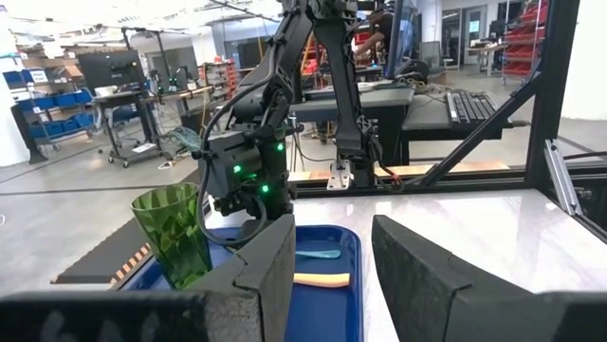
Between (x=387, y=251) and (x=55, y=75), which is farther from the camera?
(x=55, y=75)

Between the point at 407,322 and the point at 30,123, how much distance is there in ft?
19.297

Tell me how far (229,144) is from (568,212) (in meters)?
0.588

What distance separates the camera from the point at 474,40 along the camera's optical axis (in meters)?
4.473

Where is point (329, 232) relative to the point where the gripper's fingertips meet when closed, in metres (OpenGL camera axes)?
(0.031, -0.083, -0.431)

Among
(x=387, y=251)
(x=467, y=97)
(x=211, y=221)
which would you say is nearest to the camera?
(x=387, y=251)

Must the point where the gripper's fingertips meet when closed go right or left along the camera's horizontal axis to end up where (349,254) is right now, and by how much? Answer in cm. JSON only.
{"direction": "right", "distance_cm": 6.0}

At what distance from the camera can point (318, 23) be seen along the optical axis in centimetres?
51.7

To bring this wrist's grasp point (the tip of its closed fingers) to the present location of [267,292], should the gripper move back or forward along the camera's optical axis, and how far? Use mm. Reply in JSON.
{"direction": "back", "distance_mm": 46}

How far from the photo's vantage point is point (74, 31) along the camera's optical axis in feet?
14.598

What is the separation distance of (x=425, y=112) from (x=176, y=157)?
377.3cm

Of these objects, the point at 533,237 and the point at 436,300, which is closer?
the point at 436,300

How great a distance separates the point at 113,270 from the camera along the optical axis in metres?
2.049

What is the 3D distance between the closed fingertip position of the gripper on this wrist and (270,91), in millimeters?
324

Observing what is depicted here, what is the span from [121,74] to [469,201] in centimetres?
444.3

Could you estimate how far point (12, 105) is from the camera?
13.885 ft

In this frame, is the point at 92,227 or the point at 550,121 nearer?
the point at 550,121

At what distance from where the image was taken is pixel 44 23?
4.289m

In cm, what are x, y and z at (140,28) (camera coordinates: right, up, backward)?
(-250.7, 219.6, -461.2)

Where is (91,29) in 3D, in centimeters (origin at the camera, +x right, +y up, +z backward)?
(-318.1, 213.2, -450.0)

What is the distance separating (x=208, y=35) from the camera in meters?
4.874

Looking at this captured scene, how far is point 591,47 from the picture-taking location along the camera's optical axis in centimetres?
294.8

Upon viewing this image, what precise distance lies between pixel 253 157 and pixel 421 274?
13.96 inches

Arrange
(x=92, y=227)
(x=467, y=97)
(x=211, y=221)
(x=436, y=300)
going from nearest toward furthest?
1. (x=436, y=300)
2. (x=211, y=221)
3. (x=467, y=97)
4. (x=92, y=227)

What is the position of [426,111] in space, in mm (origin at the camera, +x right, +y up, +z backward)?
(420, 218, -1069)

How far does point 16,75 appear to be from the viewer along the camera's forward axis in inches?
164.10

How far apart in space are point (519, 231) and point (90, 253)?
8.910 ft
